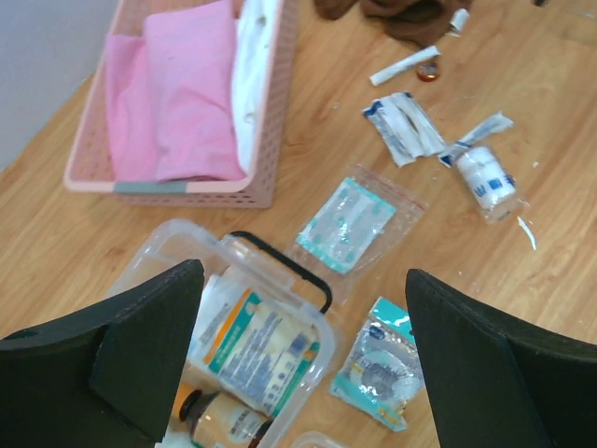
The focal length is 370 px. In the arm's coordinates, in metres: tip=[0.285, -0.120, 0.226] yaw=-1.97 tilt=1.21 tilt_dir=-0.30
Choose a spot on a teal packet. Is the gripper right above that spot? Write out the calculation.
Teal packet: pixel (378, 380)
Going straight down, the gripper lands at: (360, 318)
Gap right in the image: about 0.016 m
Gap up in the image: about -0.054 m
Image right, in the arm's axes = (cos(yaw), sin(yaw)) = (cos(-1.97), sin(-1.97)) = (-0.389, -0.921)
Image up, in the arm's axes = (-sin(yaw), cos(yaw)) = (0.921, -0.389)
Move = gap right * image right + gap up * image up = 0.016 * (-0.389, -0.921) + (-0.054) * (0.921, -0.389) = (-0.056, 0.006) m
New position = tip + move = (0.285, -0.120) + (-0.056, 0.006) = (0.229, -0.114) m
Distance to move = sqrt((-0.056)^2 + 0.006^2) = 0.056 m
Lined up (within 0.02 m)? 0.056 >= 0.02, so no
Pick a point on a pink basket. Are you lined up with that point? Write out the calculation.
Pink basket: pixel (88, 173)
Going straight down, the gripper lands at: (360, 318)
Gap right in the image: about -0.282 m
Gap up in the image: about 0.146 m
Image right, in the arm's axes = (cos(yaw), sin(yaw)) = (cos(-1.97), sin(-1.97)) = (-0.389, -0.921)
Image up, in the arm's axes = (-sin(yaw), cos(yaw)) = (0.921, -0.389)
Move = gap right * image right + gap up * image up = -0.282 * (-0.389, -0.921) + 0.146 * (0.921, -0.389) = (0.244, 0.203) m
New position = tip + move = (0.285, -0.120) + (0.244, 0.203) = (0.529, 0.083) m
Distance to move = sqrt(0.244^2 + 0.203^2) = 0.317 m
Lined up (within 0.02 m)? 0.317 >= 0.02, so no
